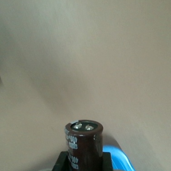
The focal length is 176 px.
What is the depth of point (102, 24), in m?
0.271
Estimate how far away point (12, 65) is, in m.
0.273
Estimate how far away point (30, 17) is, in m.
0.268
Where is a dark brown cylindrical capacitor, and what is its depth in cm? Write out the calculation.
Pixel: (84, 165)
Opposite edges: (68, 161), (102, 161)
Size in the image = 102 - 68 = 34 px
True size ≈ 2.7 cm
Distance = focal length · true size / size in the image = 176 · 2.7 / 34 = 14.0 cm
